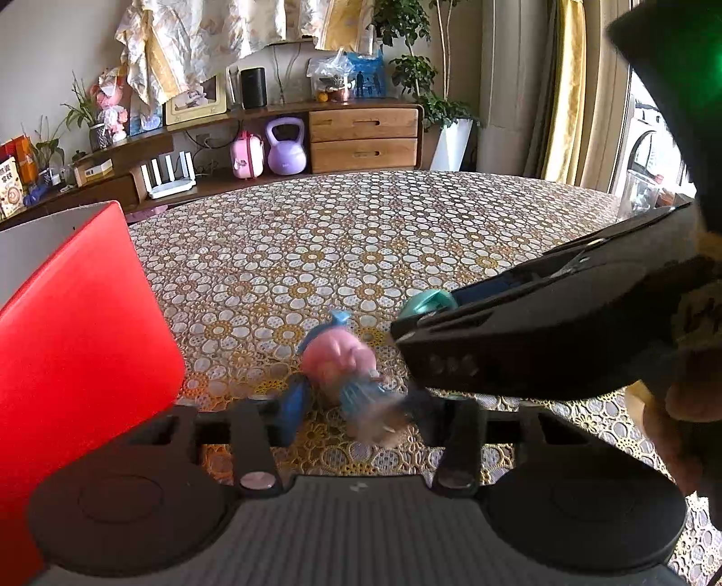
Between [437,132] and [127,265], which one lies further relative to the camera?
[437,132]

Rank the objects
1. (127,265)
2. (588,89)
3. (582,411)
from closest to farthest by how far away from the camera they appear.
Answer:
(127,265)
(582,411)
(588,89)

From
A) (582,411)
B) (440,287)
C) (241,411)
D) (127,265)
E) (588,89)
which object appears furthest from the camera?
(588,89)

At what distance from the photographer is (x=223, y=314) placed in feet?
0.724

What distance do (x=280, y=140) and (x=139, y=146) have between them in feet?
2.305

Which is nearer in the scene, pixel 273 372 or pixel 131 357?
pixel 131 357

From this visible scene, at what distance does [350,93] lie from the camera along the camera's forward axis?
1399 millimetres

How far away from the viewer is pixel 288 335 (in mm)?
205

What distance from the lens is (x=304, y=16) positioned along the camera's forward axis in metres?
1.092

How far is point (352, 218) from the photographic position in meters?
0.332

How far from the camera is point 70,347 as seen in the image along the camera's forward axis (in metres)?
0.086

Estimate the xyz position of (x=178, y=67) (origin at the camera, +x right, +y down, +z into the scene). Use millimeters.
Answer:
(-856, -1110, 1156)

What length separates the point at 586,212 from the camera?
1.226ft

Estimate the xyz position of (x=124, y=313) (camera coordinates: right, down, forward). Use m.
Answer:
(-0.101, 0.006, 0.122)

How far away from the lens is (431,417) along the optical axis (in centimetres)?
10.3

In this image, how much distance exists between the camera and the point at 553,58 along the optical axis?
3.411 feet

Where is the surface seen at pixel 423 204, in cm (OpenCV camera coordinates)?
(7.3, -10.7, 36.2)

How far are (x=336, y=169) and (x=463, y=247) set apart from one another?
130.0 centimetres

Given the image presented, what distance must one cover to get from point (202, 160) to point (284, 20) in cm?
84.0

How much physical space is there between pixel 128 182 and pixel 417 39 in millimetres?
1538

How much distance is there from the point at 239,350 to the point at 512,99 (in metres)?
1.699

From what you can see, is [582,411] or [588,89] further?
[588,89]

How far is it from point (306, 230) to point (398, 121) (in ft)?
4.262
